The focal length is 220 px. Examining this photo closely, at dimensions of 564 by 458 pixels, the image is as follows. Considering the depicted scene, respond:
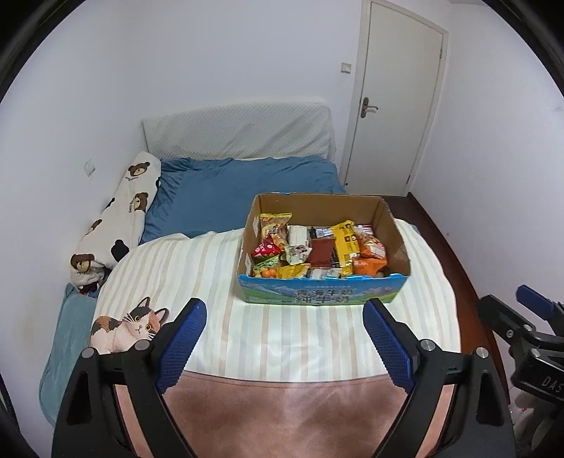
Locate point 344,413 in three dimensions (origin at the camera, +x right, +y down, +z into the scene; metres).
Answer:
(0.113, 0.315, 0.299)

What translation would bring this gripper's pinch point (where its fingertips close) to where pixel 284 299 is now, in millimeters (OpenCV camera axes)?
(3, 79, 300)

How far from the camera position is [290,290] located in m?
0.401

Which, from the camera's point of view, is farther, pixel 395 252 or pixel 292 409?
pixel 395 252

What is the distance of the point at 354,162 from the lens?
1.742 meters

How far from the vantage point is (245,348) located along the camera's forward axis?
385mm

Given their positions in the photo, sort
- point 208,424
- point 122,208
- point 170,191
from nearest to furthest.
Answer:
1. point 208,424
2. point 122,208
3. point 170,191

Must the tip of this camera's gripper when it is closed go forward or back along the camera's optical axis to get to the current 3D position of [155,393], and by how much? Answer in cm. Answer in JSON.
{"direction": "back", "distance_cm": 8.0}

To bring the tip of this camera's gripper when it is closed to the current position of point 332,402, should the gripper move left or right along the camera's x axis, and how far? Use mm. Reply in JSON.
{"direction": "right", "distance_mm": 90}

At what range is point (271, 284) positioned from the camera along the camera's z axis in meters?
0.391

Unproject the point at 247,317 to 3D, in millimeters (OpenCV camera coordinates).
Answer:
(-74, 154, 429)

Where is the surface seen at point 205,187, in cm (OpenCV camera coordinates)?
(-49.9, -35.6, 129.2)

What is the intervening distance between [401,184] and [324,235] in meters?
1.873

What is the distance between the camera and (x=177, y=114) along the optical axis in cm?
126.8

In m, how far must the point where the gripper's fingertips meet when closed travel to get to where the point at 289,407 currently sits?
0.320

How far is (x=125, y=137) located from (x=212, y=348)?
1.503m

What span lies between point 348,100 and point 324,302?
62.88 inches

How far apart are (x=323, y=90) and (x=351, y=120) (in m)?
0.338

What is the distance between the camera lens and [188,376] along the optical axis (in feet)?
1.120

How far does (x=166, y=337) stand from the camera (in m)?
0.078

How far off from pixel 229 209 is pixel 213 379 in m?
0.949

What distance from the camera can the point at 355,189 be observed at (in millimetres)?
1941

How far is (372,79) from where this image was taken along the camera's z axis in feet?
4.016

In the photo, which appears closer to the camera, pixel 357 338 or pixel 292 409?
pixel 292 409

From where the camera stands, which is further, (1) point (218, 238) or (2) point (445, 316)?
(1) point (218, 238)

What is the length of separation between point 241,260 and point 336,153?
5.167 feet

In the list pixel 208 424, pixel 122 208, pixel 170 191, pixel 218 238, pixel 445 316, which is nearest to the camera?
pixel 208 424
